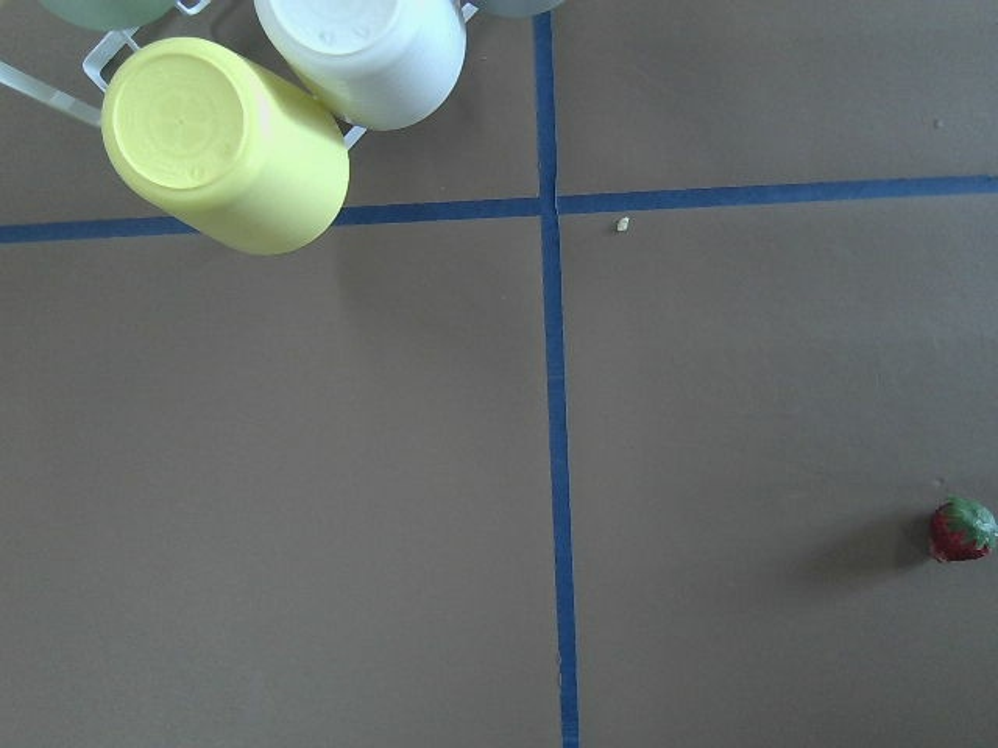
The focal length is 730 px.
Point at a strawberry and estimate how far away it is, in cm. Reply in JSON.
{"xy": [964, 529], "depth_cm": 36.8}
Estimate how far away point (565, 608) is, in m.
0.41
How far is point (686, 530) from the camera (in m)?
0.40
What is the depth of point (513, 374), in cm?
39.7
